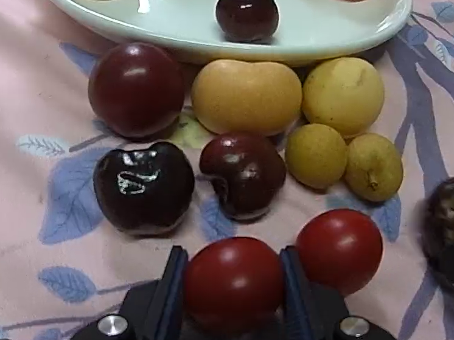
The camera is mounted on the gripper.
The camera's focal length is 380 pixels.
Query: Of the dark purple wrinkled fruit at [145, 187] and the white plate, which is a longer way from the camera? Answer in JSON.
Result: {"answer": "white plate"}
Query: What would you say the width of the dark purple wrinkled fruit at [145, 187] is (mm)? A rough figure will do. Answer in JSON.
Result: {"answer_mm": 35}
Query: Based on this photo, what's the distance between the dark purple wrinkled fruit at [145, 187] and the white plate at [165, 6] (mm)? A rough figure will do. Answer in JSON.
Result: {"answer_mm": 132}
